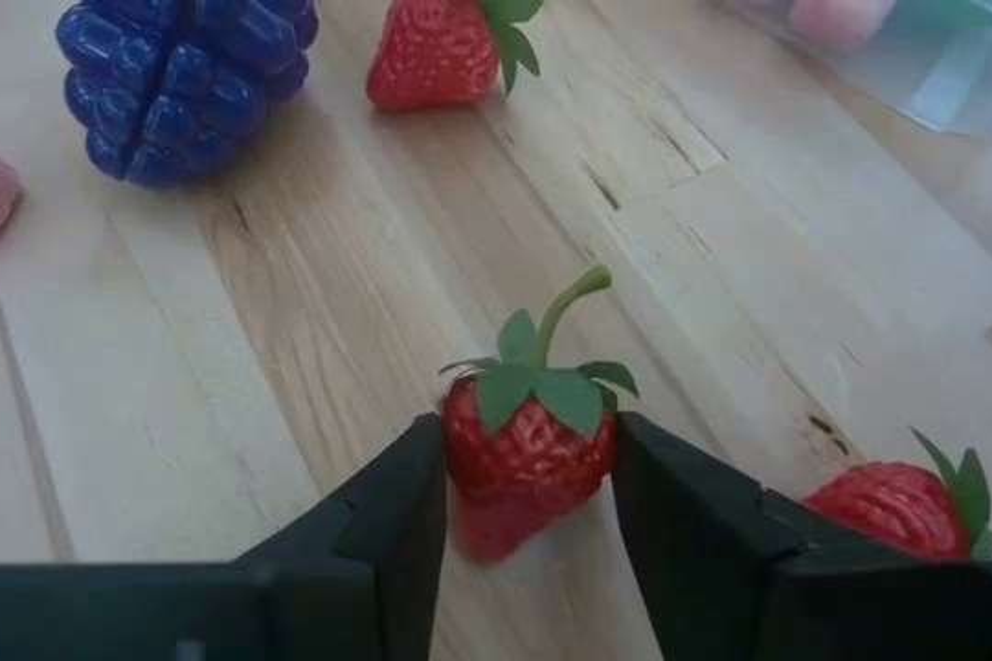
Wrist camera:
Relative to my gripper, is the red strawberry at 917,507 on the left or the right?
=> For the red strawberry at 917,507, it's right.
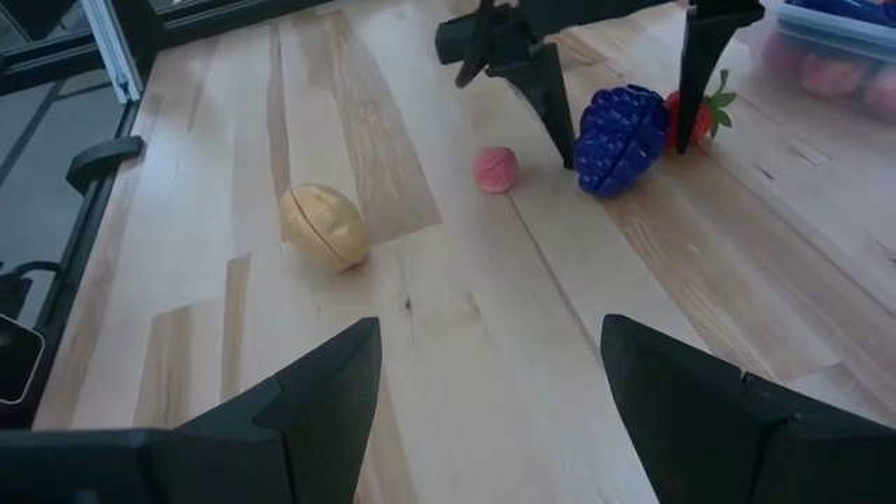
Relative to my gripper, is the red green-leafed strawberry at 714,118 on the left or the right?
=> For the red green-leafed strawberry at 714,118, it's right.
